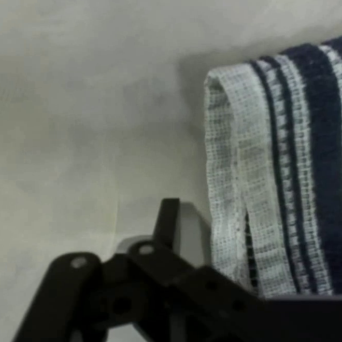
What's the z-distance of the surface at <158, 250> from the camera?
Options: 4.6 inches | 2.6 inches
4.6 inches
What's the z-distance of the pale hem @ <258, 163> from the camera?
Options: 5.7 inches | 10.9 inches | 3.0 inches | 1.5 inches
5.7 inches
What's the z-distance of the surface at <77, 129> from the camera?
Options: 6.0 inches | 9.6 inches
6.0 inches
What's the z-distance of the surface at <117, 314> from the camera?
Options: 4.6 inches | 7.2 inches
4.6 inches
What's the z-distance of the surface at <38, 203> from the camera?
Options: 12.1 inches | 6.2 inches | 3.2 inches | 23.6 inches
6.2 inches
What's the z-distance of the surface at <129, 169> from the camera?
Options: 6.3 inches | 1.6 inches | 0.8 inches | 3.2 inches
6.3 inches
